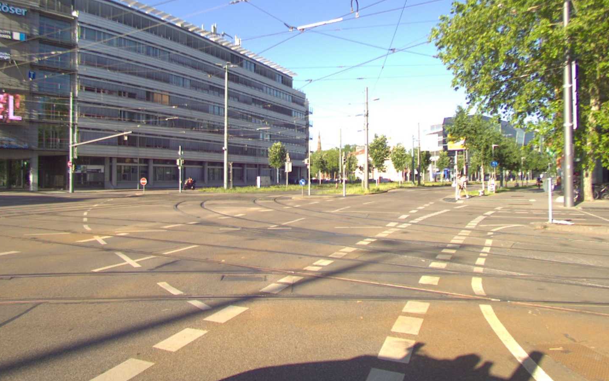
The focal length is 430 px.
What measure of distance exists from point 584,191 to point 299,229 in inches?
940

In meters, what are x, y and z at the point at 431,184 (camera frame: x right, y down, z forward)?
(19.73, -0.95, 68.77)

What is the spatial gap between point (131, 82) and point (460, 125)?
141ft

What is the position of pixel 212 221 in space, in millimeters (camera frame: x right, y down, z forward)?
(-3153, 1017, 14421)

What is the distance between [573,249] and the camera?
28.5 ft

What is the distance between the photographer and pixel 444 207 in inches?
816

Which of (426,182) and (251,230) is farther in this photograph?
(426,182)

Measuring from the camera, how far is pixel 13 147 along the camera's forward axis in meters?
45.4

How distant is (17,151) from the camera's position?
1844 inches

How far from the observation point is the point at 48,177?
54.2 metres

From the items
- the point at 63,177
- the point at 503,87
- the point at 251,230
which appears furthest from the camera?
the point at 63,177

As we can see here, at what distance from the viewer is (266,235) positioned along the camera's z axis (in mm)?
10866

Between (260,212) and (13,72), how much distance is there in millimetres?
45690

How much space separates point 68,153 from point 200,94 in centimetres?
2505

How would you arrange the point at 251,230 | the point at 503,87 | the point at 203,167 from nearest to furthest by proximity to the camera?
1. the point at 251,230
2. the point at 503,87
3. the point at 203,167

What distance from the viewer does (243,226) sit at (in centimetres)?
1272

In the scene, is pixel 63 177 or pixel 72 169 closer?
pixel 72 169

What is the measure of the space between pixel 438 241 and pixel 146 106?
186 ft

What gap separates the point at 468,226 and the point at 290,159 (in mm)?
42554

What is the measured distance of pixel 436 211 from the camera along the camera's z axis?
703 inches

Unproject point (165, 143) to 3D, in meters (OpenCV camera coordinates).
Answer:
(-20.90, -6.87, 62.22)

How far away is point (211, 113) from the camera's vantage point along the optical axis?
71.5m

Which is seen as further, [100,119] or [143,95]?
[143,95]
